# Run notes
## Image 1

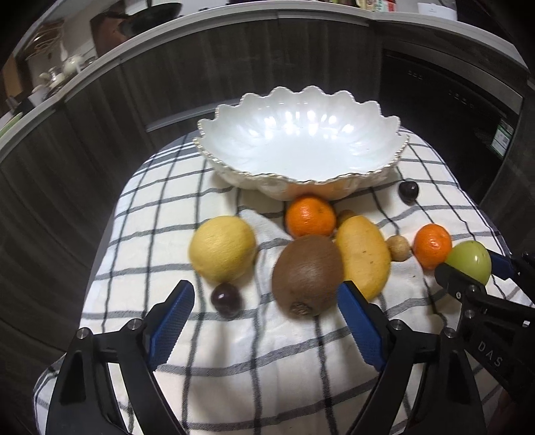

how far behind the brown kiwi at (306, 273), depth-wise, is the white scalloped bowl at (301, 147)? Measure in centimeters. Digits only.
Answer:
17.1
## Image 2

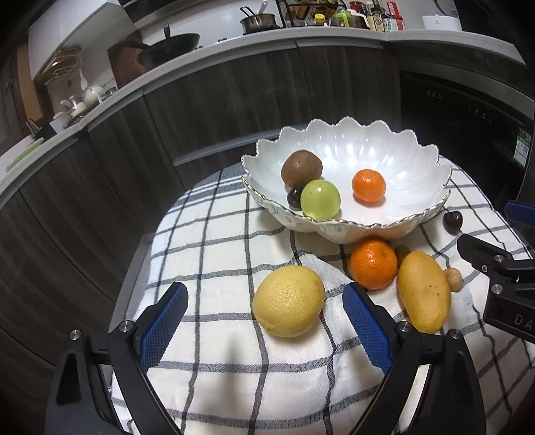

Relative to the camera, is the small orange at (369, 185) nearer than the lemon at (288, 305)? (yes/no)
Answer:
no
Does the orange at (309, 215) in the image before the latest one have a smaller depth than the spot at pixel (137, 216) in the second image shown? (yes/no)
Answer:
yes
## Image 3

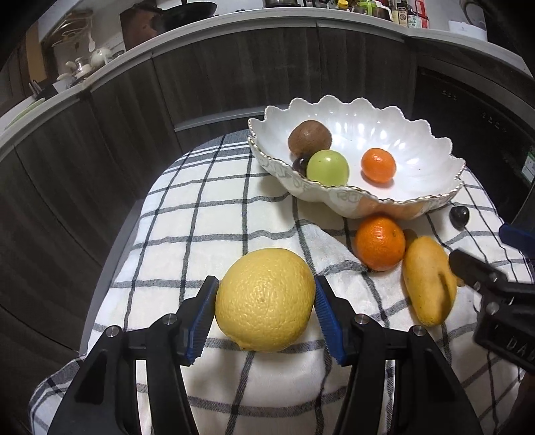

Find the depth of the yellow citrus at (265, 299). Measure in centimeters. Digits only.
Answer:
8.5
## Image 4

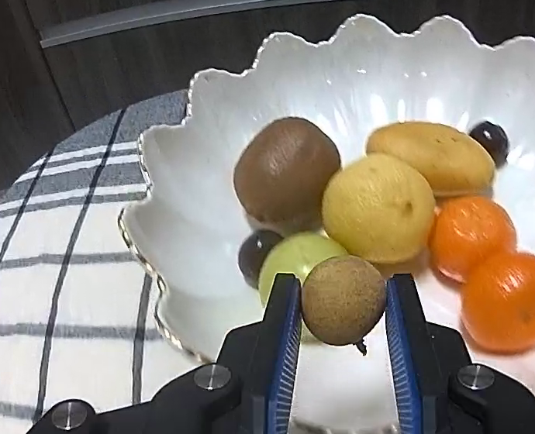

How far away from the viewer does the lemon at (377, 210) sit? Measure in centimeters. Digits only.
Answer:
21.2
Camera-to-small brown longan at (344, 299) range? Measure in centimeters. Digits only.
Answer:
11.7
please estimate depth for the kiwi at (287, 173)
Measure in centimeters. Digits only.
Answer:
25.2
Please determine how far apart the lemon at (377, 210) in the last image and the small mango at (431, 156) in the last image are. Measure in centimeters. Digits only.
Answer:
6.6
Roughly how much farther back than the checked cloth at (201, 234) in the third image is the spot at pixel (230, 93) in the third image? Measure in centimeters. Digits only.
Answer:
41.6
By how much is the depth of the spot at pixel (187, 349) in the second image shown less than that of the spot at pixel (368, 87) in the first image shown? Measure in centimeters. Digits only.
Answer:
47.4
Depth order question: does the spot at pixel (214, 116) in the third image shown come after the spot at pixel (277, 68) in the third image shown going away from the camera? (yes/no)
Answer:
yes
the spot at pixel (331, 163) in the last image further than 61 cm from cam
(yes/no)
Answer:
no
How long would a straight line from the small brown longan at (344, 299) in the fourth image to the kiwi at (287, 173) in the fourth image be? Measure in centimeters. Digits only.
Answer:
14.2
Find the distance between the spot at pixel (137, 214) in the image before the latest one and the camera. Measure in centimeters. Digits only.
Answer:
99.2
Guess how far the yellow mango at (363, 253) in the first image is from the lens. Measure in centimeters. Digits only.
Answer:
15.0
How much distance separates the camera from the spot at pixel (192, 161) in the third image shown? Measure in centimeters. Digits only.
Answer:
33.6
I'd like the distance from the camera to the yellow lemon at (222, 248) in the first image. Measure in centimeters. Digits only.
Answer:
14.9
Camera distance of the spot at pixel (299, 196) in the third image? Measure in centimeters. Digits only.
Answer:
18.9
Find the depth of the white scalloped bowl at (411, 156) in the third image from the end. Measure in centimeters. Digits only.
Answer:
25.0
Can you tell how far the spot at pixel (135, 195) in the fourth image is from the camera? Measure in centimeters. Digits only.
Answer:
33.4
